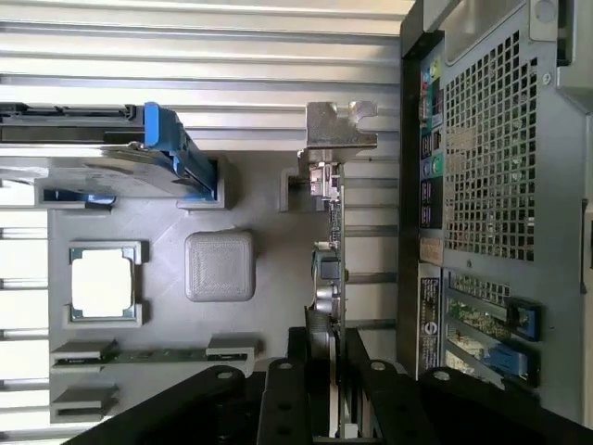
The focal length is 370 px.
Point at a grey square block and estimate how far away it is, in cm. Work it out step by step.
Location: (219, 259)
Opposite edges: (185, 266), (254, 266)
Span in pixels = 254 − 185 = 69 px
True span ≈ 2.8 cm
Depth = focal length × true span / span in pixels = 370 × 2.8 / 69 = 15.0 cm
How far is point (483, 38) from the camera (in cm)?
20.5
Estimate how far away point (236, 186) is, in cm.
29.1
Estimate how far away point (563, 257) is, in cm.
14.5
